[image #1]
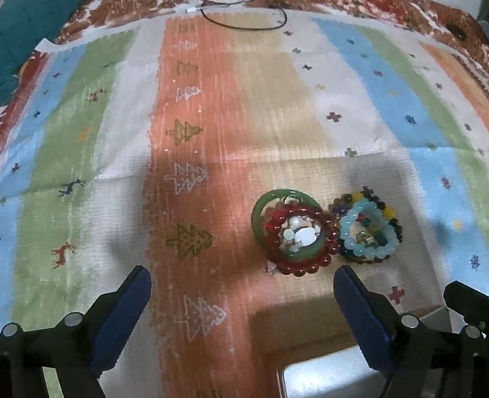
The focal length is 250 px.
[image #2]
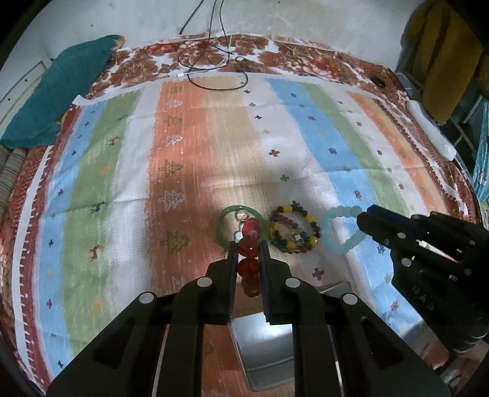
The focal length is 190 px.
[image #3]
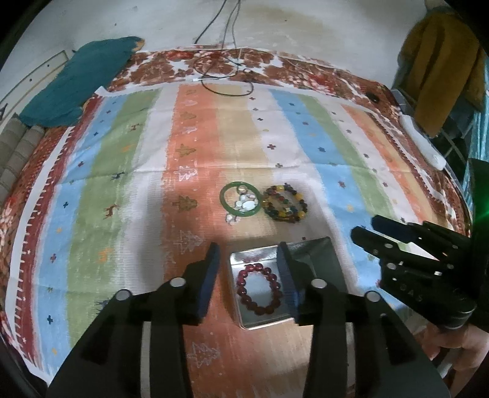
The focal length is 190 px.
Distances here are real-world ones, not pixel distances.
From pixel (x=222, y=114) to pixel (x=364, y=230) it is 17.1 in.
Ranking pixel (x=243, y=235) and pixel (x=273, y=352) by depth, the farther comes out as pixel (x=243, y=235).
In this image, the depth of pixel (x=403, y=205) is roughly 15.9 in.
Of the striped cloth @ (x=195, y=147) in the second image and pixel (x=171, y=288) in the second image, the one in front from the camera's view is pixel (x=171, y=288) in the second image.
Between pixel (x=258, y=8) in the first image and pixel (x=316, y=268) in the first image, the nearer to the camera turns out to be pixel (x=316, y=268) in the first image.
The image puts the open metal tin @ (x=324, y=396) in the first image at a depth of 6.3 in.
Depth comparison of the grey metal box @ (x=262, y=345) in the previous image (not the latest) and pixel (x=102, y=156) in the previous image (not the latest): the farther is pixel (x=102, y=156) in the previous image (not the latest).
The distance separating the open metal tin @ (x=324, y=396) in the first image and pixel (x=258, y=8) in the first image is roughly 26.5 in.
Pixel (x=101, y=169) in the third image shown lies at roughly 11.9 in from the camera.
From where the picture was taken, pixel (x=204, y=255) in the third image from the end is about 8.5 in away.
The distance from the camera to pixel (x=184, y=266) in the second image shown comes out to 8.9 in.
